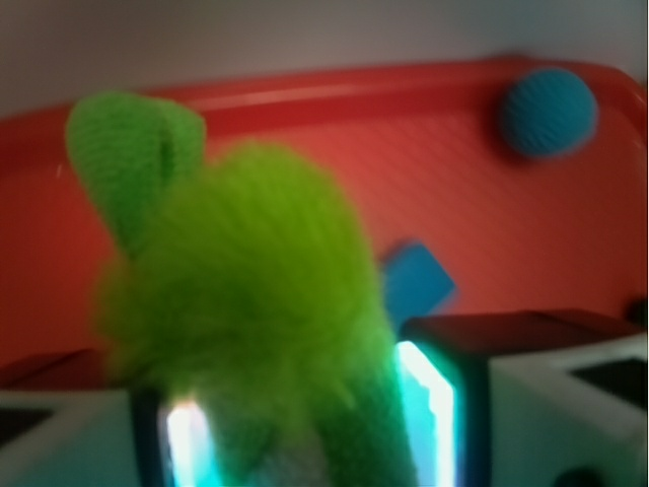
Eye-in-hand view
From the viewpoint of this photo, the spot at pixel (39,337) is 121 millimetres away.
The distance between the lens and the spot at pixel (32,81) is 103 millimetres.
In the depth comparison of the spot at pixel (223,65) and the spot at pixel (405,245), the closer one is the spot at pixel (223,65).
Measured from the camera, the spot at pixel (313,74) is 129 millimetres away.
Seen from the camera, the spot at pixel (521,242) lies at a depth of 156 millimetres.
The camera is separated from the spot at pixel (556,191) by 161 millimetres.
